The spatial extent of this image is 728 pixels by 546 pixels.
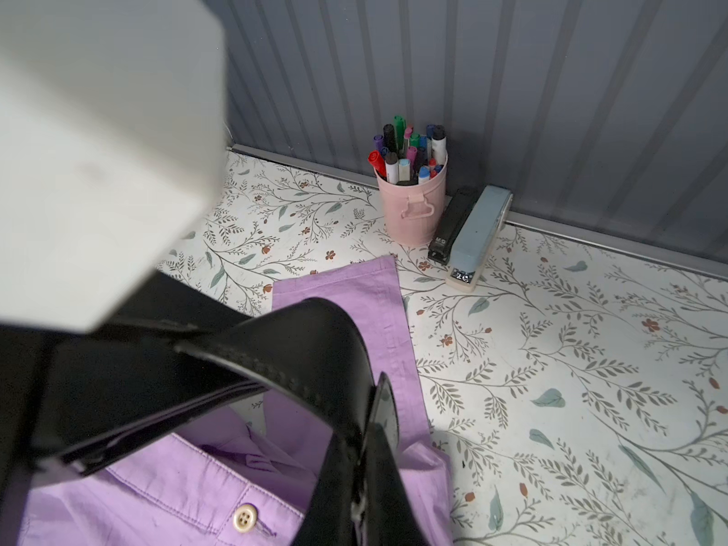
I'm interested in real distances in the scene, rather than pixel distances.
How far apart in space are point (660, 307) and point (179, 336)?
1.553ft

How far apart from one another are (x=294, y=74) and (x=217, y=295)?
353 mm

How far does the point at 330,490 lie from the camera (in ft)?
0.222

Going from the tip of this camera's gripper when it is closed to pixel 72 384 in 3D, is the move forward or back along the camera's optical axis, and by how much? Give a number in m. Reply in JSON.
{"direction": "back", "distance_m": 0.030}

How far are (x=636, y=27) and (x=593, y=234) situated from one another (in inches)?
8.84

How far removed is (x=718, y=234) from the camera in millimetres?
360

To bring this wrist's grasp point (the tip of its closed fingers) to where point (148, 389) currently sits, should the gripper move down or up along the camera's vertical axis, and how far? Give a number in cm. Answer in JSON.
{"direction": "up", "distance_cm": 2.2}

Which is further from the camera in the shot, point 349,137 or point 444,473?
point 349,137

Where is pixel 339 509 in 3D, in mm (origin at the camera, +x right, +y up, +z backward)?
(-5, -45, -63)

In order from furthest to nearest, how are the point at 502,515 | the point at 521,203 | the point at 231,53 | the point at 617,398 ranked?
the point at 231,53 > the point at 521,203 > the point at 617,398 > the point at 502,515

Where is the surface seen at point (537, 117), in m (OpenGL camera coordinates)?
(0.206, 0.172, -0.360)

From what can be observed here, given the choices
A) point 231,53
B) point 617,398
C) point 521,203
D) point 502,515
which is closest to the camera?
point 502,515

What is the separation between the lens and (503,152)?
0.414 meters

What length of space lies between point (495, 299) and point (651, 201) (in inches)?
8.34

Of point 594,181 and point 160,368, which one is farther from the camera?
point 594,181

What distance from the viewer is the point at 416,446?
314mm

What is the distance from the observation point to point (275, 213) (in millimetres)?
555

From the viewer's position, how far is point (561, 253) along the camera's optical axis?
408 mm

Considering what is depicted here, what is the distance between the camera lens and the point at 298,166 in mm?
612

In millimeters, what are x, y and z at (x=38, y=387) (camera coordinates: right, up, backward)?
(-66, -22, -62)

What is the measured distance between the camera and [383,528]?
0.183 feet

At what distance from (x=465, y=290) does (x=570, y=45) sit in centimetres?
26.0

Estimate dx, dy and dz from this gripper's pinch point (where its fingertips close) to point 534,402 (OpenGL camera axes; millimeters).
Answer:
(182, -79, -232)

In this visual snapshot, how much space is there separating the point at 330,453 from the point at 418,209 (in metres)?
0.345

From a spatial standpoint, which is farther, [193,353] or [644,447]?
[644,447]

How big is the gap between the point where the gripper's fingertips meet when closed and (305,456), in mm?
290

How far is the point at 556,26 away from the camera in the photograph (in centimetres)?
29.1
